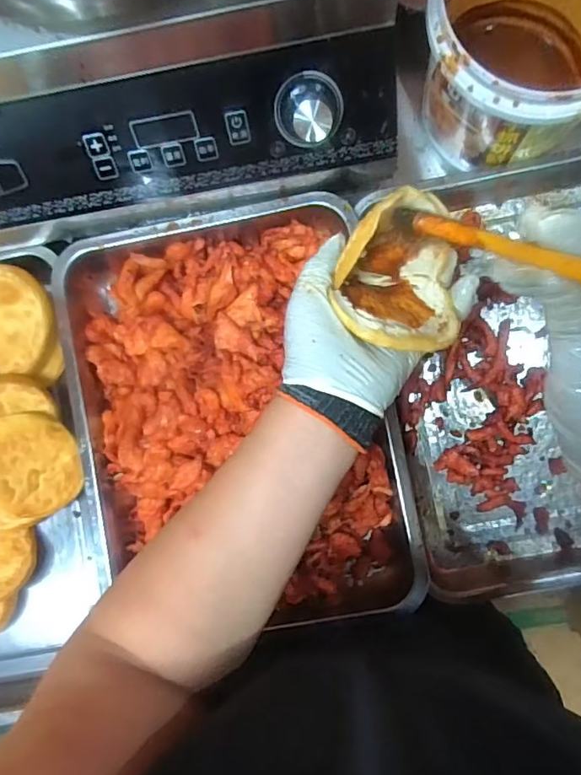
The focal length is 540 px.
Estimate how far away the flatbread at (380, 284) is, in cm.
36.9
